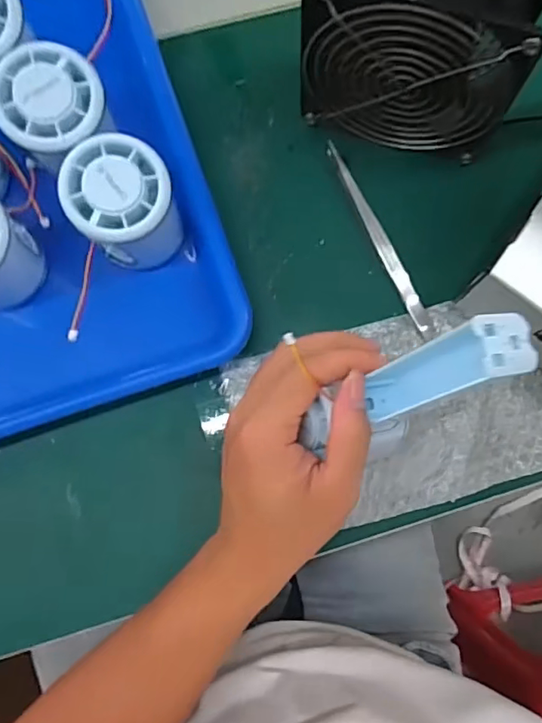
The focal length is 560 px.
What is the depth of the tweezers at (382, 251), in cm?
36.5
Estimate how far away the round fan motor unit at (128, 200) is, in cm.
32.5
